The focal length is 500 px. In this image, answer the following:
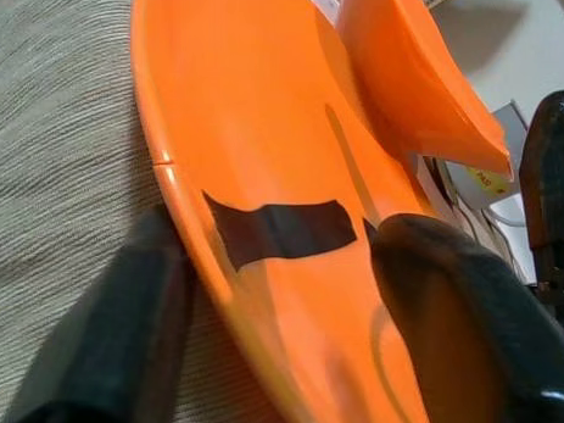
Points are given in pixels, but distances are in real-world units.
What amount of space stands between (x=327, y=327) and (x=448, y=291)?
6.5 centimetres

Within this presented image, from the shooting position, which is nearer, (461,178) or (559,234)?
(559,234)

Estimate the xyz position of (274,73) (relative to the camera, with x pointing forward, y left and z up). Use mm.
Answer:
(192, 3, 54)

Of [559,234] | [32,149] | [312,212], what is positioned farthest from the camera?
[559,234]

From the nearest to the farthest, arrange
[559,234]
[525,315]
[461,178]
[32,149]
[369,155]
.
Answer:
[525,315], [32,149], [559,234], [369,155], [461,178]

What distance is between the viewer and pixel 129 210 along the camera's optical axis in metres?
0.118

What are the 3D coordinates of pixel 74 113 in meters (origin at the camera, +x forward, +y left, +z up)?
(0.130, 0.056, 0.027)

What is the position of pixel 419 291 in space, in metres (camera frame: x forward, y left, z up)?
(0.086, -0.023, -0.014)

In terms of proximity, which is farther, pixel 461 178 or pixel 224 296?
pixel 461 178

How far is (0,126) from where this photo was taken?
0.138 meters

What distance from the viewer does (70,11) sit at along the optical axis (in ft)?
0.470

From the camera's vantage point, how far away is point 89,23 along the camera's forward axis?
0.458 ft

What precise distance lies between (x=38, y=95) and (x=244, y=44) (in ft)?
0.247

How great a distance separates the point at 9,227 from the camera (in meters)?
0.127

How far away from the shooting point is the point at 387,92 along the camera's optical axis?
27.8cm

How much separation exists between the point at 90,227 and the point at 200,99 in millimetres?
49

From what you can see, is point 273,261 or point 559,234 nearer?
point 273,261

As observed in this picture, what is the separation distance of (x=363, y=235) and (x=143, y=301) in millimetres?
135

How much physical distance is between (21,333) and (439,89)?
214 millimetres

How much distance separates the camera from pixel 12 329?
0.394 ft

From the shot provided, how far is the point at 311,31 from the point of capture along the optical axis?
9.49 inches

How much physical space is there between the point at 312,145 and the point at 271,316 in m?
0.092

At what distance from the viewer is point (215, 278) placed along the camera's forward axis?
81 millimetres
